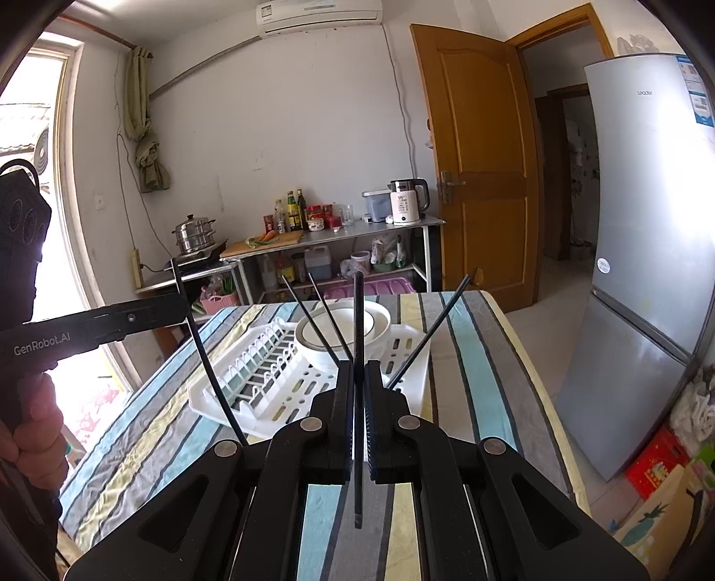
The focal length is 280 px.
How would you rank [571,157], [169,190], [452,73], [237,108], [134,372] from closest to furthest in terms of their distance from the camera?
1. [452,73]
2. [134,372]
3. [237,108]
4. [169,190]
5. [571,157]

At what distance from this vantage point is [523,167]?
1.358 meters

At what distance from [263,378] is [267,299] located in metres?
1.357

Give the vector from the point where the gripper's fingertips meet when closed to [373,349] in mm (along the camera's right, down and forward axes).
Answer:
(25, 33, 257)

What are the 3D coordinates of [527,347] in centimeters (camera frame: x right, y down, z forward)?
(104.6, 28.8, 141.4)

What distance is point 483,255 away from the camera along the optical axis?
1.578 m

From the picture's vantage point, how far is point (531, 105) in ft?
3.872

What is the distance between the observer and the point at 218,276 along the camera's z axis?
4.512 feet

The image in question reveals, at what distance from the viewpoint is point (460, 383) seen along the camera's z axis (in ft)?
1.240

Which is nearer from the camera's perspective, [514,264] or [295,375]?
[295,375]

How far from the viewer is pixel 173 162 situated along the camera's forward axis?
143.7 cm

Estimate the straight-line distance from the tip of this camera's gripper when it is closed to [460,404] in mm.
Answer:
279

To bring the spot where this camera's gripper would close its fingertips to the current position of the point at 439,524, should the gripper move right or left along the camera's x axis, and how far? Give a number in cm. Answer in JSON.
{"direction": "right", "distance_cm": 1.7}

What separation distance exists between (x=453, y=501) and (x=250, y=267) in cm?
161.8

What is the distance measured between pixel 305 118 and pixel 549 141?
2517 millimetres

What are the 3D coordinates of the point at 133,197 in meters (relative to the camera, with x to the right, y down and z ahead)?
(-1.414, -0.654, 1.238)

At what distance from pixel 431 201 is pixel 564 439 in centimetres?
162.7

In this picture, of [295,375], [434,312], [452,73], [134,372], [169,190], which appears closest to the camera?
[295,375]

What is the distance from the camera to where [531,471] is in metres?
0.052

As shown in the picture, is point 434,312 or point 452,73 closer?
point 434,312

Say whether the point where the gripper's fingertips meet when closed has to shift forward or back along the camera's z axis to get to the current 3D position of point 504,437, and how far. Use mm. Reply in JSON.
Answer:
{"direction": "forward", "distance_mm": 145}

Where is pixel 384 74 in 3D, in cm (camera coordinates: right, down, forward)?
(19.2, -149.2, 136.3)

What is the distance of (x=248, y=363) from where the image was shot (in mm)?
486

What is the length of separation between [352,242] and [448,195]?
27.84 inches

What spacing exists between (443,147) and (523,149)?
0.591 meters

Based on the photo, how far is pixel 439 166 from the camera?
1.328 metres
